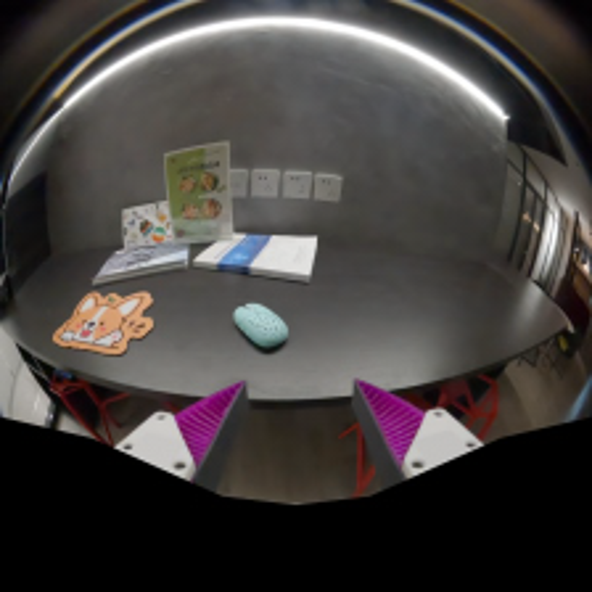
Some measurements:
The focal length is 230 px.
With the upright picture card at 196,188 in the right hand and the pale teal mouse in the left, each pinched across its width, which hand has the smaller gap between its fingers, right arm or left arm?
Left arm.
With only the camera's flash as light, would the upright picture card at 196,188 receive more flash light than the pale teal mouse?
No.
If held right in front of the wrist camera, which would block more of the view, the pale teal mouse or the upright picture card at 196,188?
The upright picture card.
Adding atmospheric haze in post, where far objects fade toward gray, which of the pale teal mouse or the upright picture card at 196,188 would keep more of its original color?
The pale teal mouse.
